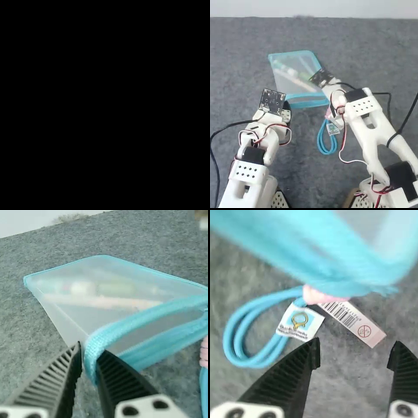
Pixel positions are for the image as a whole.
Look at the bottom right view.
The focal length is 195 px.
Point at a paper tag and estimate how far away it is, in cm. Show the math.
Position in the image: (352, 323)
Endpoints: (346, 327), (359, 311)
Size in the image = √((359 − 346)² + (327 − 311)²) = 21 px
Real size ≈ 1.6 cm
Depth = focal length × real size ÷ size in the image = 195 × 1.6 ÷ 21 = 14.9 cm
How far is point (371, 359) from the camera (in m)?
0.172
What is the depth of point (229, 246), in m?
0.136
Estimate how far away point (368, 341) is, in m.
0.151
